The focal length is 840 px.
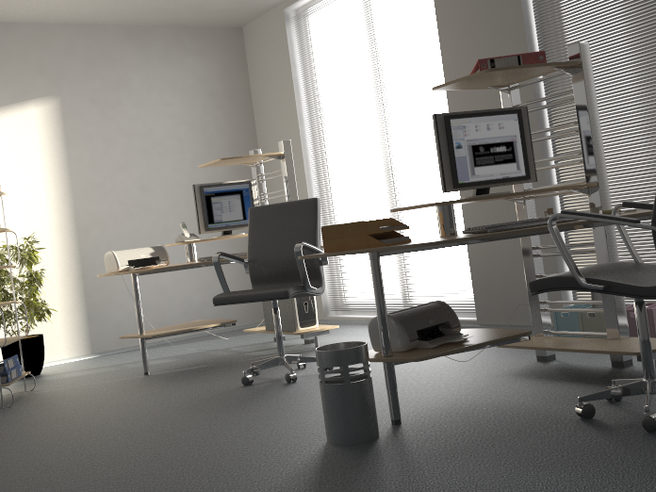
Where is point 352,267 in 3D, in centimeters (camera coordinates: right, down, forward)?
(22, 19, 740)

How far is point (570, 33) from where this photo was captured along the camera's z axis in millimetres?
5180

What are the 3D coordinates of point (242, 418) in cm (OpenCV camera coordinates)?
(-41, 81, 397)

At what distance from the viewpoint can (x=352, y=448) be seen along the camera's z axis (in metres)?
3.18

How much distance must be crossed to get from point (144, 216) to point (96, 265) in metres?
0.64

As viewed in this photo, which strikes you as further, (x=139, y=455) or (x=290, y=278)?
(x=290, y=278)

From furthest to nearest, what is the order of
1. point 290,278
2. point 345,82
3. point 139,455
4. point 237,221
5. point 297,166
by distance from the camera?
point 297,166 → point 345,82 → point 237,221 → point 290,278 → point 139,455

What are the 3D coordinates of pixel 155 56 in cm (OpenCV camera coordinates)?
(-163, -180, 782)

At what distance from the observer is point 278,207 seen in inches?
208

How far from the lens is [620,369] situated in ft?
13.2

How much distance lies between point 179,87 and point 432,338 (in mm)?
5017

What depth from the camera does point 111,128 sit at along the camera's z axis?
753 centimetres

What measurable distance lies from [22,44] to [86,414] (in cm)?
393

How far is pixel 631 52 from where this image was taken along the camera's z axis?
4.85 meters

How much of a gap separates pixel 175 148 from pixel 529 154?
4492mm

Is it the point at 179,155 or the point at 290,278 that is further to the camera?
the point at 179,155

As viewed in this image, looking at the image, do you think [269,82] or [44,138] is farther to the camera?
[269,82]

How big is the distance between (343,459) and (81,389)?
9.78 ft

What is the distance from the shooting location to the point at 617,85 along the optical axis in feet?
16.3

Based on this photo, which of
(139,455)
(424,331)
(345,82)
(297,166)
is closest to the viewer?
(139,455)

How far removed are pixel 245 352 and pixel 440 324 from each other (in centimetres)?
276

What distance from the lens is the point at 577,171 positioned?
5.27 meters

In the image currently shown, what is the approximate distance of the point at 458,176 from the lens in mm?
3966
